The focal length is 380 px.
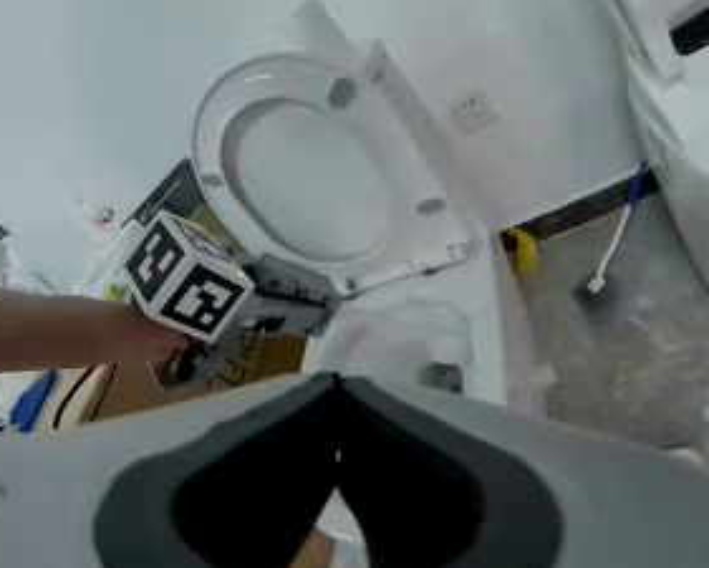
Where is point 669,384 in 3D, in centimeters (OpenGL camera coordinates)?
(58.2, -21.6, -61.9)

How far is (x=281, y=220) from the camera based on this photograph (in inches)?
24.07

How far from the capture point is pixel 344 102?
1.412ft

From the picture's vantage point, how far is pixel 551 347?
0.819 m

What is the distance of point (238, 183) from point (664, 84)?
2.166 ft

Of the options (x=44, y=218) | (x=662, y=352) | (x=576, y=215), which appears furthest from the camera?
(x=44, y=218)

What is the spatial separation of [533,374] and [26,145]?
1.512 metres

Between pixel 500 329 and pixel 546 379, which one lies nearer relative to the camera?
pixel 500 329

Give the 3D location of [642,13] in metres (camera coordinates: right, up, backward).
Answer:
(0.374, 0.314, -0.338)

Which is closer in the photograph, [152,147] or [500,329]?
[500,329]

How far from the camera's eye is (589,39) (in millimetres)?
565

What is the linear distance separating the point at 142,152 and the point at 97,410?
0.666m

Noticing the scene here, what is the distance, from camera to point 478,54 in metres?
0.621

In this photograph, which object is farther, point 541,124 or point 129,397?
point 541,124

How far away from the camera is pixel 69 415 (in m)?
0.543

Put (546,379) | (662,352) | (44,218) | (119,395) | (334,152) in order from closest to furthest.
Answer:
1. (334,152)
2. (119,395)
3. (662,352)
4. (546,379)
5. (44,218)

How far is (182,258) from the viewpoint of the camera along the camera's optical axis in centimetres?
26.6

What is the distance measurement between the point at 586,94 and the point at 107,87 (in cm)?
110.6

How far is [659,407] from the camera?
0.614 m

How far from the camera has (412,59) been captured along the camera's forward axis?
644 mm

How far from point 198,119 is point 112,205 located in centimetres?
76.9

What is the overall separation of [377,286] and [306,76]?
15.13 inches

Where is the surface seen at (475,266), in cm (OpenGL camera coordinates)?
(18.6, 2.3, -57.9)
